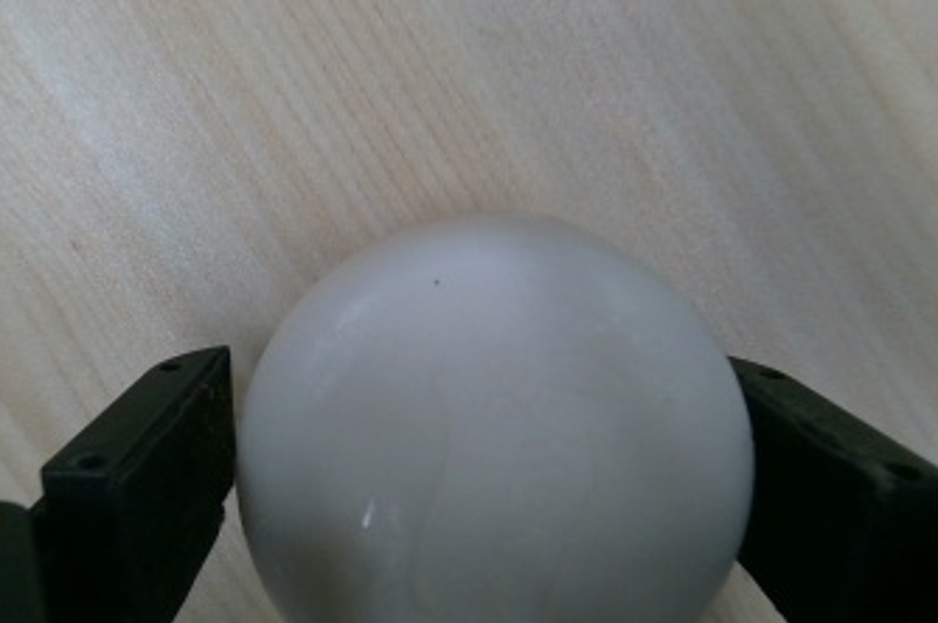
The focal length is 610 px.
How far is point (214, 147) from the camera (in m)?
0.100
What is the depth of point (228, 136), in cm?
10.0
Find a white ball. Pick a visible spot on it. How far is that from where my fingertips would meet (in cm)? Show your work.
Where the fingertips would meet: at (446, 372), depth ≈ 11.2 cm
White ball: at (495, 467), depth ≈ 6.1 cm
Ahead = object depth - fingertip depth = 6.1 - 11.2 = -5.1 cm
Right of the fingertips ≈ 0.1 cm
Down from the fingertips ≈ 0.6 cm
Straight-line distance = √(ahead² + right² + down²) = √((-5.1)² + 0.1² + 0.6²) = 5.1 cm
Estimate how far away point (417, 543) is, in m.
0.062
